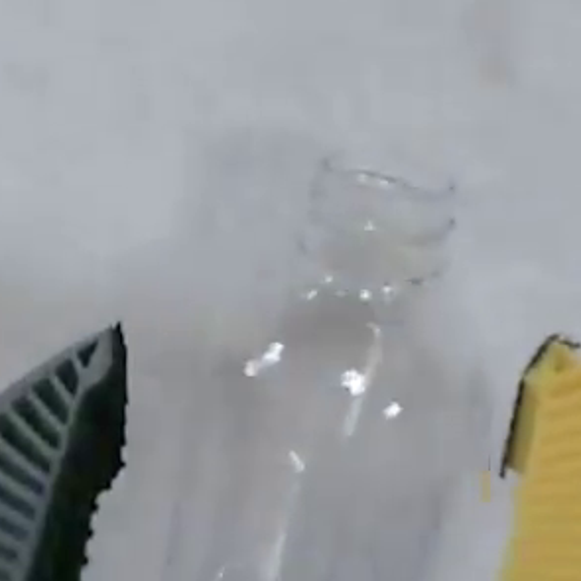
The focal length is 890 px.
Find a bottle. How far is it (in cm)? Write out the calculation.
Location: (333, 453)
Edge pixels: (188, 416), (484, 457)
Size in the image = √((484 − 188)² + (457 − 416)²) = 299 px
Real size ≈ 5.4 cm
Depth = focal length × real size ÷ size in the image = 890 × 5.4 ÷ 299 = 16.1 cm
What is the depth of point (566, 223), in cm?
14.3
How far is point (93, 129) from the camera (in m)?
0.151
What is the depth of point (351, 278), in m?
0.152
